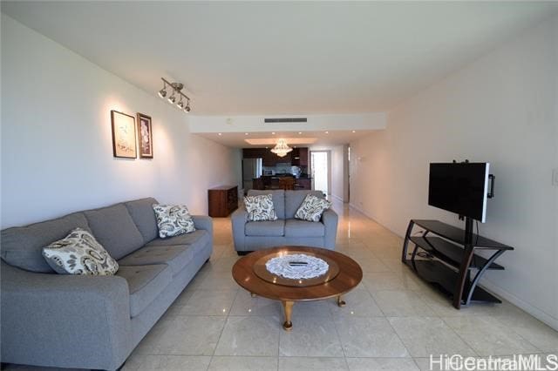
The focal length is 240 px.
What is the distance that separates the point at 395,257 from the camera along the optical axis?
345 cm

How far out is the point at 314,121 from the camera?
5105 mm

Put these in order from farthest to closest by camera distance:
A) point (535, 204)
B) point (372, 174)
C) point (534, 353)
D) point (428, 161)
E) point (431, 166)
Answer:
point (372, 174), point (428, 161), point (431, 166), point (535, 204), point (534, 353)

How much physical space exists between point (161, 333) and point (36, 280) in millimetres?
950

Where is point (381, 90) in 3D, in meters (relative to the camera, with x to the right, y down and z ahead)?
(1.54, -1.44, 3.58)

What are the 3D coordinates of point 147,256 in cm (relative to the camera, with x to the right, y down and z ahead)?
(-127, 69, 230)

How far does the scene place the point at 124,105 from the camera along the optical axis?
3.15m

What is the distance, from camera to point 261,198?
3832 millimetres

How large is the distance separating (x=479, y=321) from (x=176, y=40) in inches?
143

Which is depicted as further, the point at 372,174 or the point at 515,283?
the point at 372,174

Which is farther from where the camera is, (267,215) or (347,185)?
(347,185)

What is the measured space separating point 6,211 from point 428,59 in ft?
13.5

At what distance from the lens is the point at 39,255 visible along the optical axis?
1654mm

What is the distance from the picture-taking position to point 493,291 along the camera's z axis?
97.5 inches

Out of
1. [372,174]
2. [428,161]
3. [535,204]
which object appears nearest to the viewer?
[535,204]

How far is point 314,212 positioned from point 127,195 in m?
2.61

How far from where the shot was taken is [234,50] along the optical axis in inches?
92.8

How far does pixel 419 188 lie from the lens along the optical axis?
3746mm

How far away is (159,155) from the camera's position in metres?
3.97

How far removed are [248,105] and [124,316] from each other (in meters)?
3.69

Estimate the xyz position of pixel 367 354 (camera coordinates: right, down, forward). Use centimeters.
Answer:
(63, 121, 170)

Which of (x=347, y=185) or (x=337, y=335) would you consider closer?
(x=337, y=335)

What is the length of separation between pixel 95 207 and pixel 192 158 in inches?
109
